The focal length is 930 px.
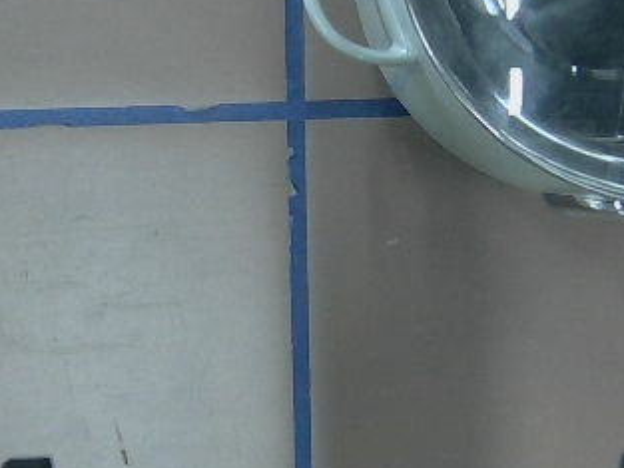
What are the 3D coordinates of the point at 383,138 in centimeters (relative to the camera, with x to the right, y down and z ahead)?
(3.8, -5.1, 50.4)

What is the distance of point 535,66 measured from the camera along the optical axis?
1.482 feet

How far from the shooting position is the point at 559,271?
521 millimetres

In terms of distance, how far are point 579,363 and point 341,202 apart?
6.40 inches

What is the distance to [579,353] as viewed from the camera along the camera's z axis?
52.9cm

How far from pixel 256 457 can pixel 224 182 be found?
6.22 inches

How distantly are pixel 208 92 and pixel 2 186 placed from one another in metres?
0.122

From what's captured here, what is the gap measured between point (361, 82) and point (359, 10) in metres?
0.054

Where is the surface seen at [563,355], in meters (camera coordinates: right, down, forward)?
(0.140, 0.068, 0.528)

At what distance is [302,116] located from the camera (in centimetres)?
50.0

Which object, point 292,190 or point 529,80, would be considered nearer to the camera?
point 529,80

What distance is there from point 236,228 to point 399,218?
3.51 inches

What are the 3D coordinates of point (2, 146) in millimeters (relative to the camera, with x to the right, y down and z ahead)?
(-166, -47, 494)

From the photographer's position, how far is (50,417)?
519 millimetres

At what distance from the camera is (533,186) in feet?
1.355

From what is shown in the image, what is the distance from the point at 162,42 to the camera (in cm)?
49.0

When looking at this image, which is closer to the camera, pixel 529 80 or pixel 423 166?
pixel 529 80

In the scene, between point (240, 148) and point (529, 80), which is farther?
point (240, 148)

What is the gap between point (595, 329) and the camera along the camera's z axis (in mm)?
527

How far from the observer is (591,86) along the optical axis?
44.7cm

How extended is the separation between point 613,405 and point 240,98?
271 mm
